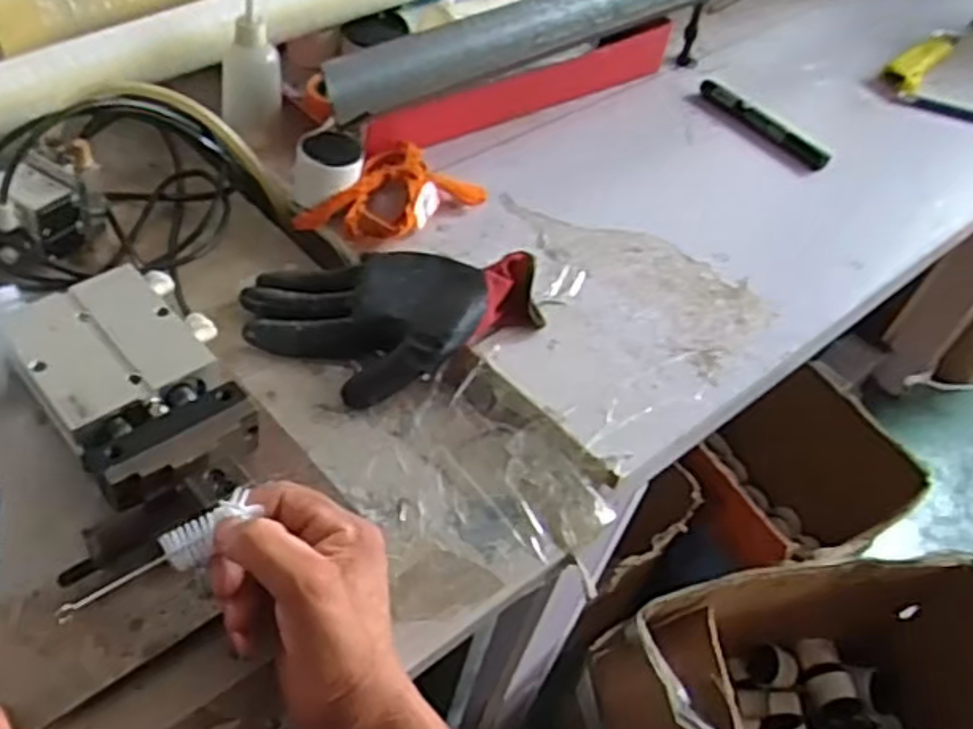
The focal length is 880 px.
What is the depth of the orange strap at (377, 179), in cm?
68.5
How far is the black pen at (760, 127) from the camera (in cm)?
81.6
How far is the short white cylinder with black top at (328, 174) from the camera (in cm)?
68.0
